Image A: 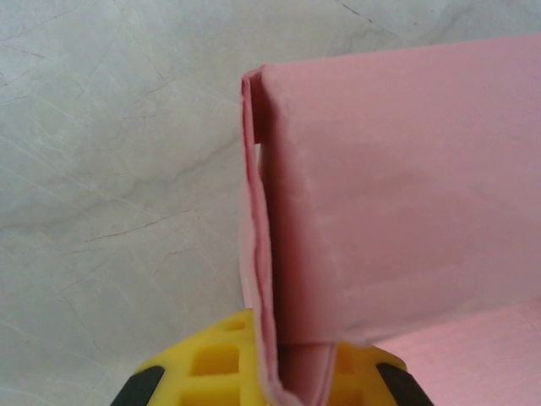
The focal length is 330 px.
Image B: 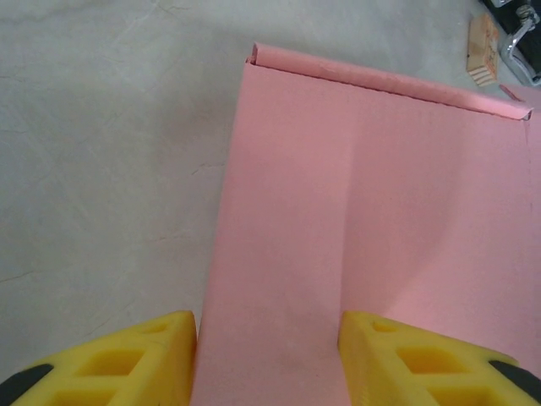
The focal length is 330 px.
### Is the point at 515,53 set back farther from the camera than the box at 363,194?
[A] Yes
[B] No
A

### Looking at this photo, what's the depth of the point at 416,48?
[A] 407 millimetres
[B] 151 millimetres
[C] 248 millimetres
C

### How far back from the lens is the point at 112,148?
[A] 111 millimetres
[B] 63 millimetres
A

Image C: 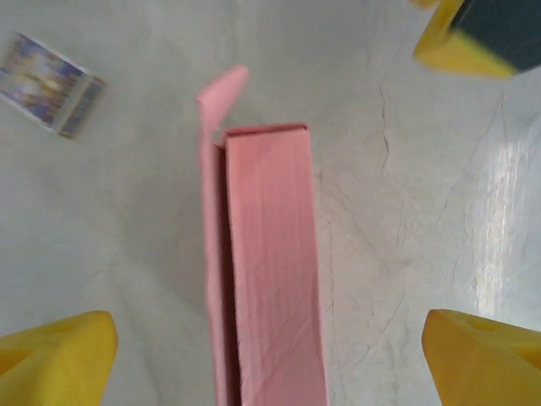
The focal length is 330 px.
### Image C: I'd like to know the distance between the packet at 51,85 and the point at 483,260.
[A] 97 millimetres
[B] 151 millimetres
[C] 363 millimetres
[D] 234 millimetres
C

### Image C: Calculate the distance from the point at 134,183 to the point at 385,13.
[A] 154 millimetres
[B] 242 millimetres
B

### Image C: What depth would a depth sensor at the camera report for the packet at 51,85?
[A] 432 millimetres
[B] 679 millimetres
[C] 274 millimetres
C

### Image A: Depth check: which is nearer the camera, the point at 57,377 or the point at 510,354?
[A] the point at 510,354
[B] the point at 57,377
B

